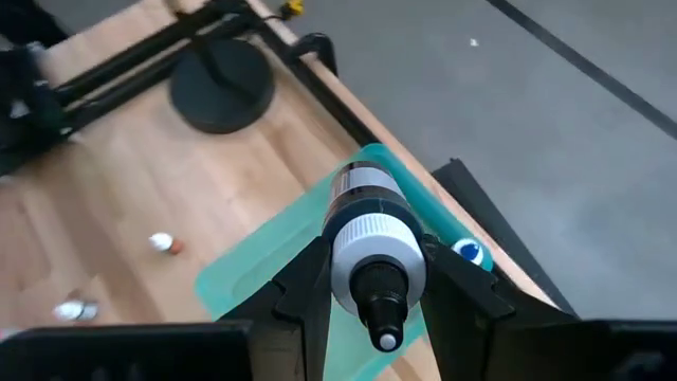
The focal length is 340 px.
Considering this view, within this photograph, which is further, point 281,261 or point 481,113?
point 481,113

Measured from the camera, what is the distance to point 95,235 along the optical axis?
0.443 m

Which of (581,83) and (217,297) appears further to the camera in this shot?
(581,83)

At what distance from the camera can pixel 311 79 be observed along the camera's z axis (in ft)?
1.650

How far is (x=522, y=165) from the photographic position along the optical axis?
1335 mm

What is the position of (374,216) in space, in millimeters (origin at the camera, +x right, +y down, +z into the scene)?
(9, 7, 98)

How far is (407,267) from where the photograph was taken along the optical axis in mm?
90

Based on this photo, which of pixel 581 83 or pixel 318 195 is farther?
pixel 581 83

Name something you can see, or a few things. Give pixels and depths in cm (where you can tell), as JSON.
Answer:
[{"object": "blue-capped bottle", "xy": [468, 251]}, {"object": "white-capped food coloring bottle", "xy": [367, 238], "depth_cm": 8.9}]

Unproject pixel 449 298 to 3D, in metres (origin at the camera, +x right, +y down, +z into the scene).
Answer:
(0.024, 0.024, 0.076)

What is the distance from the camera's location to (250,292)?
0.399 m

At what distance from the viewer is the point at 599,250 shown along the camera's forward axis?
3.890 ft

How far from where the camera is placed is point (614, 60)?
148.8 cm

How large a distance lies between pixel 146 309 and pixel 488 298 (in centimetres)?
44.4

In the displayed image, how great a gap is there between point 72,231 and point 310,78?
0.383 meters

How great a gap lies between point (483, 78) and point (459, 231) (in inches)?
52.86

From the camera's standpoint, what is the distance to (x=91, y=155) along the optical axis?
491 mm

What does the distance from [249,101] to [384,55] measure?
1.271 meters
